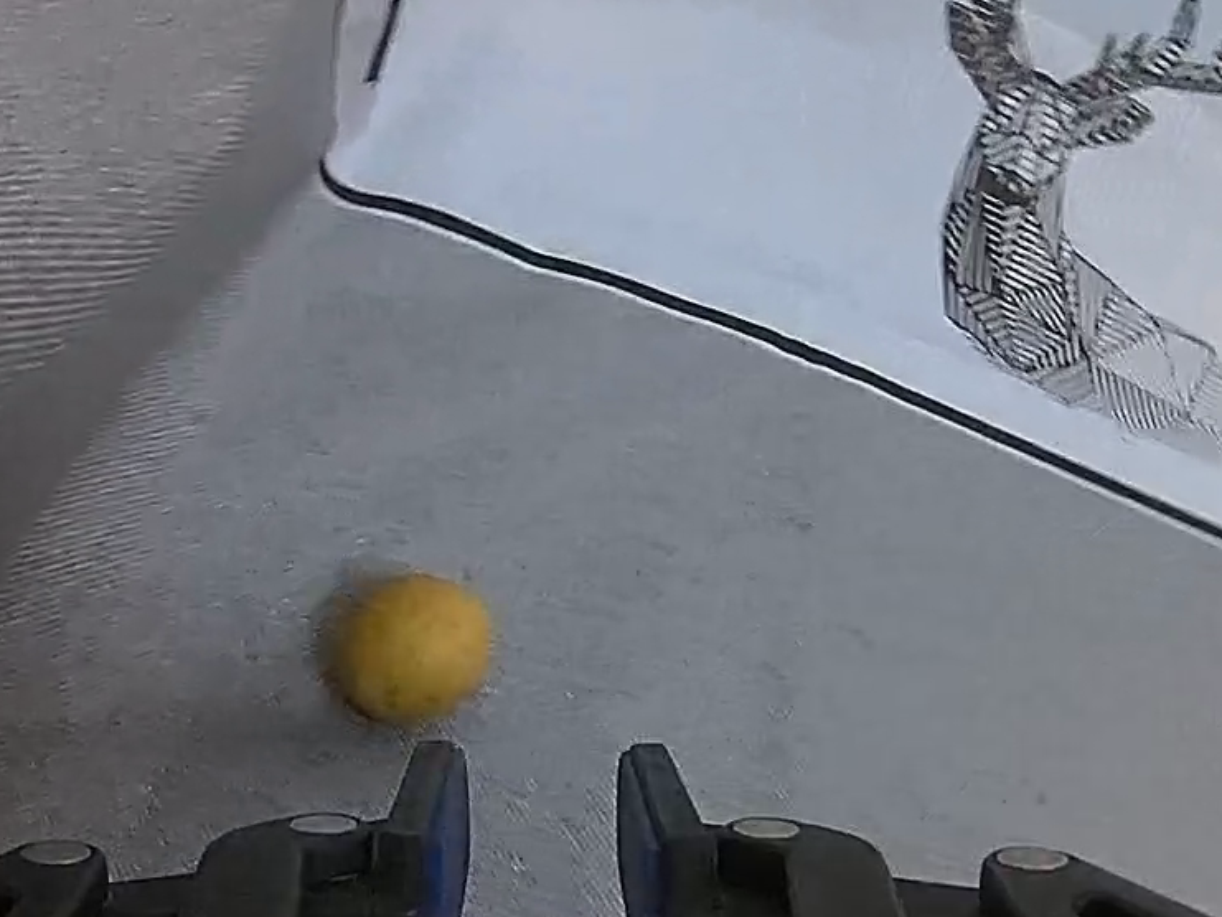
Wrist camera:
depth reading for the small yellow-green fruit - 215 mm.
width of the small yellow-green fruit - 28 mm.
